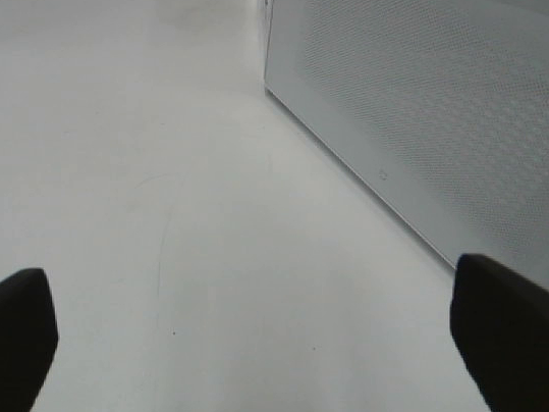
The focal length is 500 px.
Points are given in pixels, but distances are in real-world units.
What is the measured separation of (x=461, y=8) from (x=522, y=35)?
0.042 meters

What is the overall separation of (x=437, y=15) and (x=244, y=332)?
25.5 centimetres

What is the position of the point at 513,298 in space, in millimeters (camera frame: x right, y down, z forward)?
(46, 18, 100)

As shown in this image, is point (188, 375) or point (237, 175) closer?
point (188, 375)

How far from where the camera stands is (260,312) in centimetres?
38.6

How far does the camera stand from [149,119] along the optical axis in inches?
19.99

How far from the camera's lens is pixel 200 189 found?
457 millimetres

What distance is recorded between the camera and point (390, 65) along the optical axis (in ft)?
1.234

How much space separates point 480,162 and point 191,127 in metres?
0.278

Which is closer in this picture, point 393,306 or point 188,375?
point 188,375

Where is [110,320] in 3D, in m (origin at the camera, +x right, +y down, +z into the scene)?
(-0.121, 0.084, 0.372)

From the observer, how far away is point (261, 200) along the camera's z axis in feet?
1.490

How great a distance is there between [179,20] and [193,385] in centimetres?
45.5

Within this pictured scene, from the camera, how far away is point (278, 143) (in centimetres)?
50.2

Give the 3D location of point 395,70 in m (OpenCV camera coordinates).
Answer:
(0.090, -0.100, 0.373)

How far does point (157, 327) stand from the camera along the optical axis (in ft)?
1.220

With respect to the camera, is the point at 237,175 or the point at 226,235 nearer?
the point at 226,235

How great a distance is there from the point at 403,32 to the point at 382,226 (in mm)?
169

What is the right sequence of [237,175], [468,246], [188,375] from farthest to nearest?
[237,175]
[468,246]
[188,375]

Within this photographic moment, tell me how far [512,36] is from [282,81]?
0.841ft

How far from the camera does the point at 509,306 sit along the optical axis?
101mm

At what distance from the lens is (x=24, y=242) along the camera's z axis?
1.334 ft

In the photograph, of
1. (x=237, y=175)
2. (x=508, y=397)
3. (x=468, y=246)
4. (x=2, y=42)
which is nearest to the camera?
(x=508, y=397)
